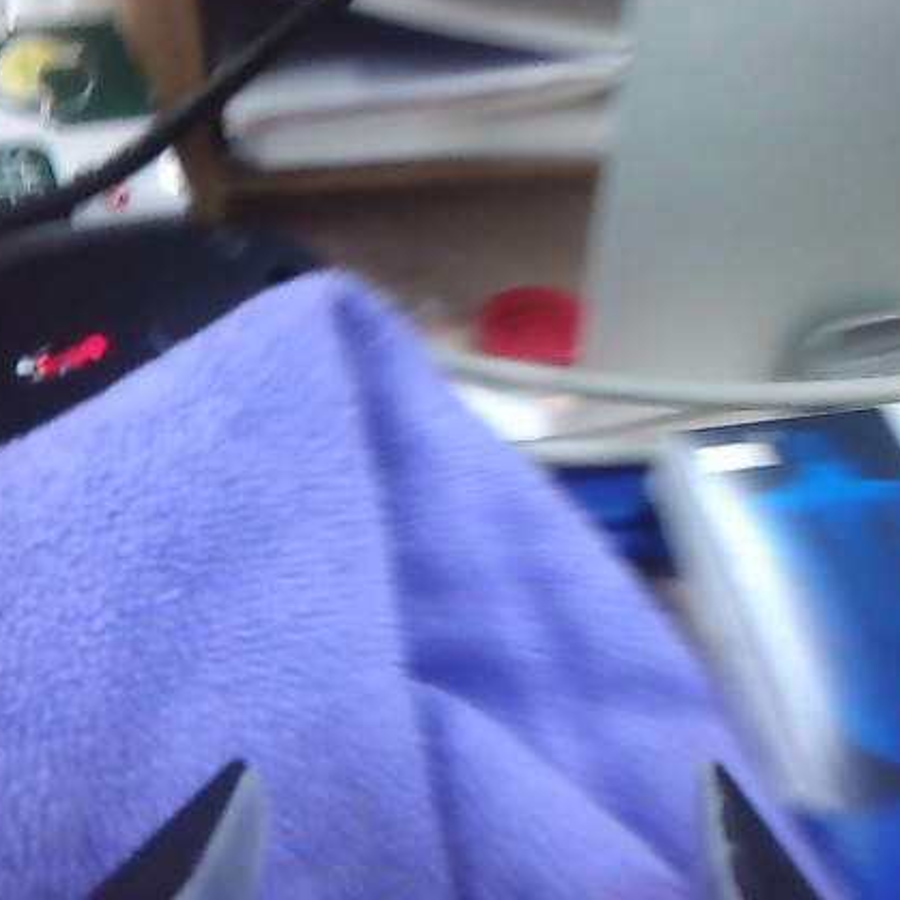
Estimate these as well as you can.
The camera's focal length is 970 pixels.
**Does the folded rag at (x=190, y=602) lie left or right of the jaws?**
left

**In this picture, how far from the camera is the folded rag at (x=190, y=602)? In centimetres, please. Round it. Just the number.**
15

